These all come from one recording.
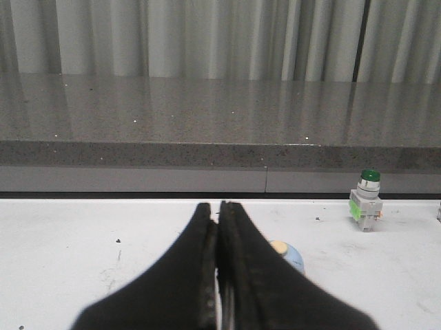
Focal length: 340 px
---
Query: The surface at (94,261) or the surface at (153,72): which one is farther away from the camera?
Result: The surface at (153,72)
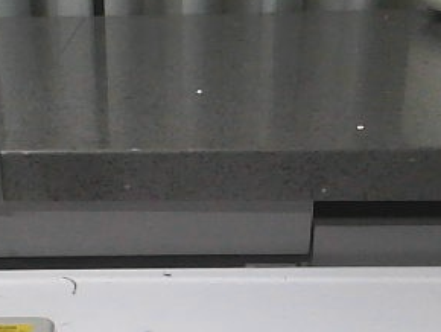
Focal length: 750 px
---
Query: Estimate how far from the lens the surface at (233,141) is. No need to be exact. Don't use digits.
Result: Fifty-four centimetres
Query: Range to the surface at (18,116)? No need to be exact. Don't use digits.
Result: Fifty-nine centimetres
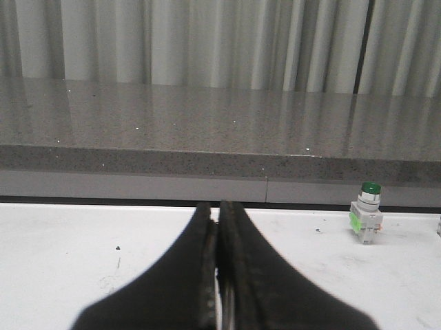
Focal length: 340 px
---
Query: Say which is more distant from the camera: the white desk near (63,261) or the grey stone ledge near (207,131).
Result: The grey stone ledge
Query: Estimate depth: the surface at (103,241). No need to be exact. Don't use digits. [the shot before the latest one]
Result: Fifty-five centimetres
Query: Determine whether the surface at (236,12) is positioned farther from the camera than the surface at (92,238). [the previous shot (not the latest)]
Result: Yes
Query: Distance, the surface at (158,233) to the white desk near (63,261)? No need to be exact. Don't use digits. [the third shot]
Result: Twelve centimetres
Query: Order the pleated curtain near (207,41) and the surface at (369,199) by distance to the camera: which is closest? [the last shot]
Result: The surface at (369,199)
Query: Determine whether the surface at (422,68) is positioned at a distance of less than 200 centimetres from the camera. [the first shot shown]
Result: Yes
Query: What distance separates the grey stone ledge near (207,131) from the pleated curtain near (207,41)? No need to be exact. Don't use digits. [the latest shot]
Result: Fifty-five centimetres
